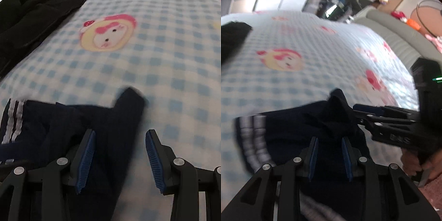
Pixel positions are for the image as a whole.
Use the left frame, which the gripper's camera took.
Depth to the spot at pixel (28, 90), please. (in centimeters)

About 21.3 centimeters

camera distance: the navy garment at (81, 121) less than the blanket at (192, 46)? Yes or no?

Yes

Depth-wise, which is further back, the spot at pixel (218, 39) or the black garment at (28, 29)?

The black garment at (28, 29)

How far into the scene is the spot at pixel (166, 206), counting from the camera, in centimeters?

About 10.2 centimeters

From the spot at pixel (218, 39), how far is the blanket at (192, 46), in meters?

About 0.051 meters

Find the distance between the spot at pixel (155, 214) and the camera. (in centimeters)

About 10.2 centimeters

